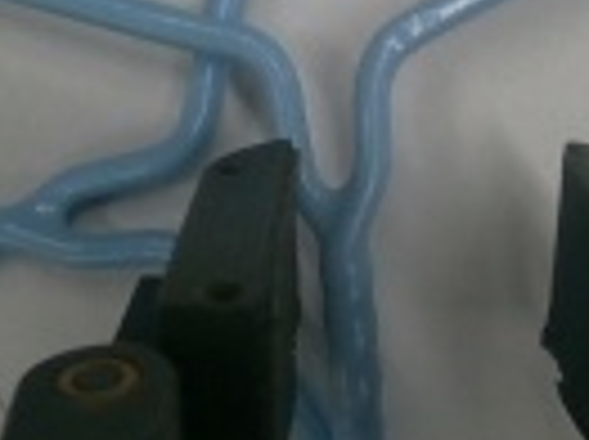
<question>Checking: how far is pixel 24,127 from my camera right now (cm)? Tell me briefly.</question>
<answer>11.8 cm from the camera.</answer>
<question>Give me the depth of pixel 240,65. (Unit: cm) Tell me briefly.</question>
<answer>11.6 cm.</answer>
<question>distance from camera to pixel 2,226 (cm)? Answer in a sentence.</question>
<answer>I'd estimate 11.6 cm.</answer>
